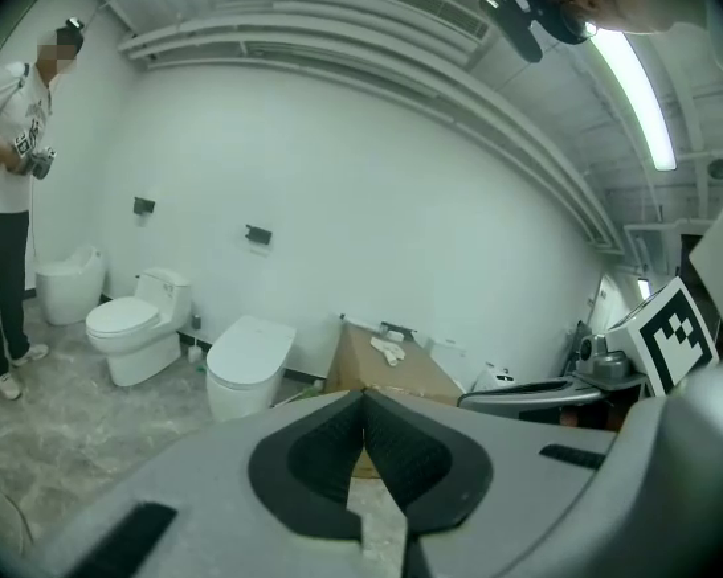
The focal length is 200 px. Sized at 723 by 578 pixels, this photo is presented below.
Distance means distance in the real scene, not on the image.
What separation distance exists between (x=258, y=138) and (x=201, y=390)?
1852mm

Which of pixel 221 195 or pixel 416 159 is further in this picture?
pixel 416 159

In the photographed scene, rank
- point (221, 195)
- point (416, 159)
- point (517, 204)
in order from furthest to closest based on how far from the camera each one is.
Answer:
point (517, 204), point (416, 159), point (221, 195)

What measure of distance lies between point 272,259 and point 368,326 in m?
0.86

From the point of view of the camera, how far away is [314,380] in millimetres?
1580

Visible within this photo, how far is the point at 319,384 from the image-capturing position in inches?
59.61

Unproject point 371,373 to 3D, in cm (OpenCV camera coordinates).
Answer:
(4.5, 37.8, 85.0)

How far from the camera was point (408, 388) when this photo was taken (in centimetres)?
82.5

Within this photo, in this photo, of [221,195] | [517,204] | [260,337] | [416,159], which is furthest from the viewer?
[517,204]

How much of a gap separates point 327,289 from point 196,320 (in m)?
1.02

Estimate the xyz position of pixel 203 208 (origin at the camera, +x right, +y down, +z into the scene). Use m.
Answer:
(-1.196, -0.620, 1.219)

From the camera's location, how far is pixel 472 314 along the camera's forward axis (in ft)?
5.59

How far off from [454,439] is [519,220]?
2.32 meters

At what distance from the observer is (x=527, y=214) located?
164.4 cm

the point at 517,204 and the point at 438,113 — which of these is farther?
the point at 517,204

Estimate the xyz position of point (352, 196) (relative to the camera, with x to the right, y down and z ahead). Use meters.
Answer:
(-0.060, -0.677, 1.383)

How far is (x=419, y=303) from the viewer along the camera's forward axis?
1.60 m

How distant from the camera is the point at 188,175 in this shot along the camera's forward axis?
1148 millimetres

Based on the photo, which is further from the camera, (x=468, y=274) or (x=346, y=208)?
(x=468, y=274)

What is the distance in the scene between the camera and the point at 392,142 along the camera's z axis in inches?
53.21

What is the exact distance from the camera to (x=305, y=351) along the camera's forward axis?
1.53 m

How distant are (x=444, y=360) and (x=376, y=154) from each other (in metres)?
1.70

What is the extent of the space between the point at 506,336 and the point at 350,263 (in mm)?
1796
